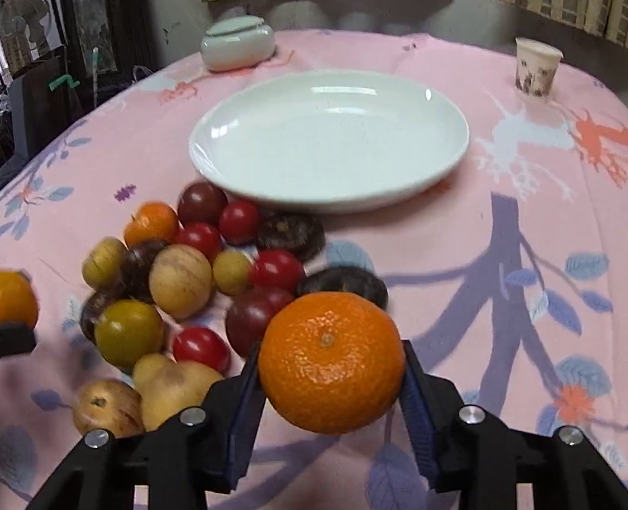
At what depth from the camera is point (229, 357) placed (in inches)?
6.92

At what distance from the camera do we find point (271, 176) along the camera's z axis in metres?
0.28

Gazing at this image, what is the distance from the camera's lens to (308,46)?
577 mm

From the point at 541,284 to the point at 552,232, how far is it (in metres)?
0.06

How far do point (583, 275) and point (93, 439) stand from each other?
27.7 centimetres

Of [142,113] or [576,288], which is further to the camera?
[142,113]

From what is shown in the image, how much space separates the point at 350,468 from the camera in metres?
0.14

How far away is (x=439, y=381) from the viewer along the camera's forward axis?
0.09 m

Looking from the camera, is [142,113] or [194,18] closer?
[142,113]

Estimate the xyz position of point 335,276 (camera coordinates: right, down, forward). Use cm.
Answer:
(1.2, 1.2, 18.7)

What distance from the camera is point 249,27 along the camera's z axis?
0.50 meters

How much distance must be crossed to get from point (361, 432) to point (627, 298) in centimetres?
20.8

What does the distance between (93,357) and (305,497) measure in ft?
0.51

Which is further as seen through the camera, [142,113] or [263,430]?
[142,113]

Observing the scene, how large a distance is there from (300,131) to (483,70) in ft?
1.19

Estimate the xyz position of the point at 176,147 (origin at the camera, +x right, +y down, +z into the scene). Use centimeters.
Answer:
(-15.7, -12.2, 35.5)

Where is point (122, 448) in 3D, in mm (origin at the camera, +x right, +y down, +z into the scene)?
(-50, 49, 68)

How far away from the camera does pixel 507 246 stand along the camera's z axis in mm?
216

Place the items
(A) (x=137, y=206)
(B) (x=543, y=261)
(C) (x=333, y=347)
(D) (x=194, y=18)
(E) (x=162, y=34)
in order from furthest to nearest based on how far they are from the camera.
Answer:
1. (E) (x=162, y=34)
2. (D) (x=194, y=18)
3. (A) (x=137, y=206)
4. (B) (x=543, y=261)
5. (C) (x=333, y=347)

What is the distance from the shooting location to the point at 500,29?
2.602 ft

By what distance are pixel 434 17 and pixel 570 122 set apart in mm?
808

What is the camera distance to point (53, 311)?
210mm

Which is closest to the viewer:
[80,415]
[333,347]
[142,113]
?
[333,347]
